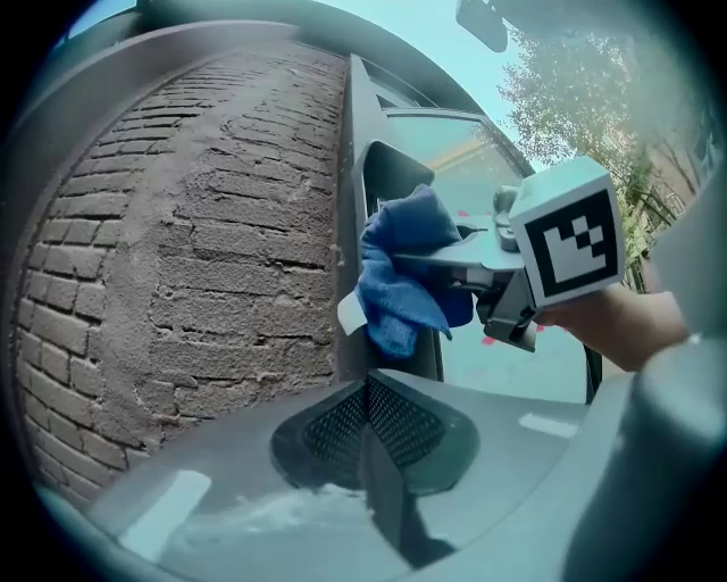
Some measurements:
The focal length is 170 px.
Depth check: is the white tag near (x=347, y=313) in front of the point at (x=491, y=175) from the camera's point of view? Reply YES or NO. YES
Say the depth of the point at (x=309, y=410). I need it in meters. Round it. 0.07 meters
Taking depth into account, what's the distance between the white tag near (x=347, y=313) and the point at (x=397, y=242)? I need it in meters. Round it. 0.08 meters
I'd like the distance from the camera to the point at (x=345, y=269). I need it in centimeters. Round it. 26 centimeters
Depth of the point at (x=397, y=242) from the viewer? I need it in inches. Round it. 6 inches
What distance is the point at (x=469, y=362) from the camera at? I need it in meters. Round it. 0.42 meters
